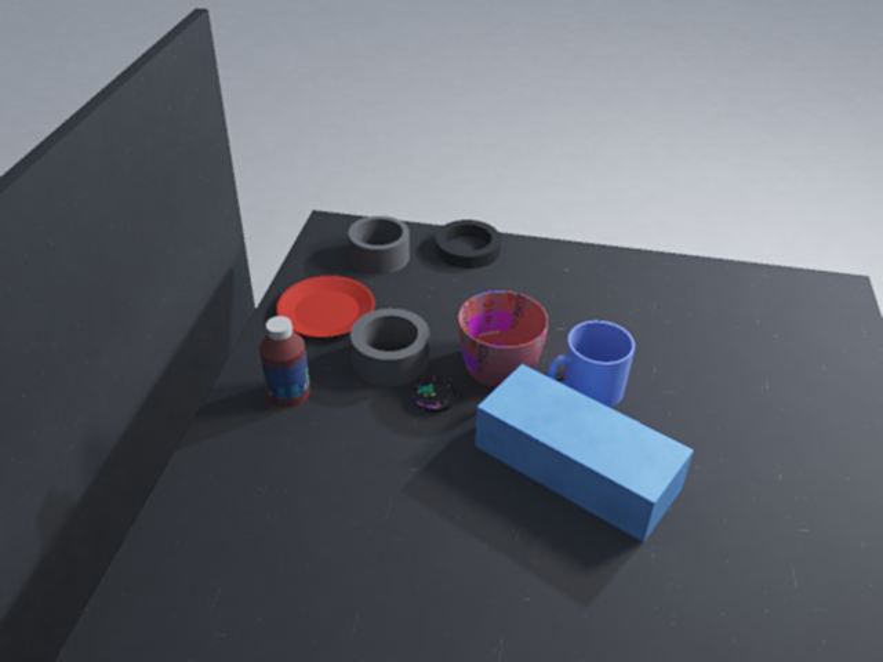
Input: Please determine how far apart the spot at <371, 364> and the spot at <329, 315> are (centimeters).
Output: 16.1
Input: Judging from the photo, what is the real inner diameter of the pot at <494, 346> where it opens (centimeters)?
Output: 11.5
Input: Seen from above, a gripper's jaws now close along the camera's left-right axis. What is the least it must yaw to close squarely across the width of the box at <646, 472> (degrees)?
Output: 53
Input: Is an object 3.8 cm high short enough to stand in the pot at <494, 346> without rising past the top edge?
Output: yes
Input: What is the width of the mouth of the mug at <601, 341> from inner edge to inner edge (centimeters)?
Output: 7.9
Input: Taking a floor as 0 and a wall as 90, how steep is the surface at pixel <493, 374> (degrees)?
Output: 77
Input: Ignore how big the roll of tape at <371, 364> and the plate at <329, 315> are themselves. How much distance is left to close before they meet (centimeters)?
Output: 2.0
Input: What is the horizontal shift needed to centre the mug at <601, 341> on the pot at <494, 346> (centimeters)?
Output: 13.0
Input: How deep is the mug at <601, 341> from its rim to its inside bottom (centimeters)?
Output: 8.0
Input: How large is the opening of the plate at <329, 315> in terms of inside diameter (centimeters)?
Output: 13.6
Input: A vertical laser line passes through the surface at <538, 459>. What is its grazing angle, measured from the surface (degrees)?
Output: 0
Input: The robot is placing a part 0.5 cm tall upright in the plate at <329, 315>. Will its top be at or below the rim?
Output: yes
